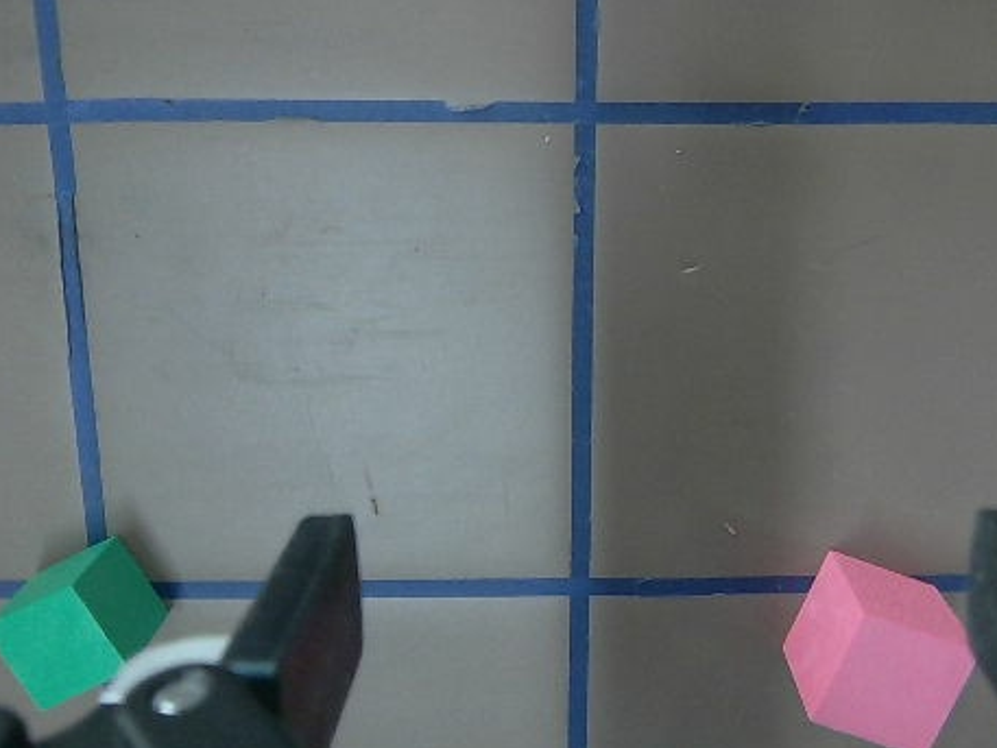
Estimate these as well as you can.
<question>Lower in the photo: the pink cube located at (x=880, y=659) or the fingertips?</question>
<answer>The pink cube located at (x=880, y=659) is lower in the photo.</answer>
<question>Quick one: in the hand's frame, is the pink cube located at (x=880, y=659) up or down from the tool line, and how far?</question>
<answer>It's 18.6cm down in the gripper's frame.</answer>
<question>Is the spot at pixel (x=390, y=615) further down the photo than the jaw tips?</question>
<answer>Yes.</answer>
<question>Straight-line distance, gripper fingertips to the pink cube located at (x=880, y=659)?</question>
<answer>Estimated at 34.4cm.</answer>
